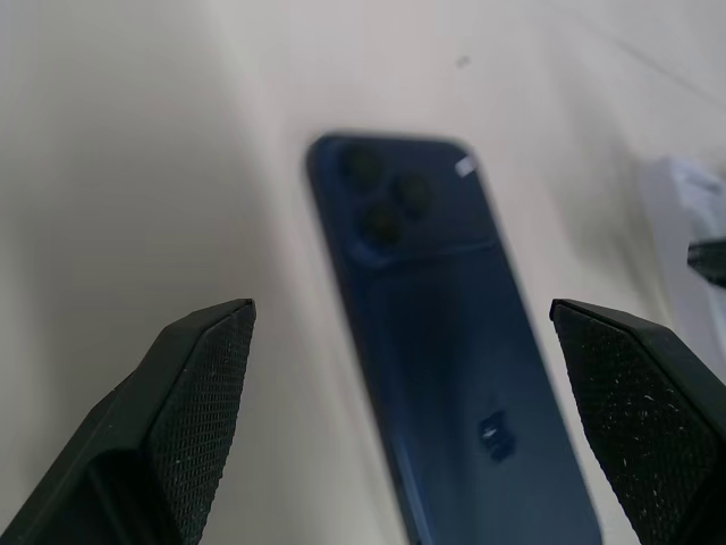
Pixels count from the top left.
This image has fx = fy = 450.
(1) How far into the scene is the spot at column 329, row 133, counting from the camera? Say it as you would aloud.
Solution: One hundred forty-nine millimetres
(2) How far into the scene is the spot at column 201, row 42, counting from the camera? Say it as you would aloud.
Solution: One hundred thirty-three millimetres
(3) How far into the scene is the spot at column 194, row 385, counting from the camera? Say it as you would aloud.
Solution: Sixty-seven millimetres
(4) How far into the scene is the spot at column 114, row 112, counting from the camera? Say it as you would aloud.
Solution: One hundred fourteen millimetres
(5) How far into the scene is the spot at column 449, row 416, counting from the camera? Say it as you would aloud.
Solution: One hundred thirty-three millimetres
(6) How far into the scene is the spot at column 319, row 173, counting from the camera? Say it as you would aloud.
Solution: One hundred thirty-six millimetres
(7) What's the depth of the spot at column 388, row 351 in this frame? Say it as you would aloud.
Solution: One hundred twenty-eight millimetres
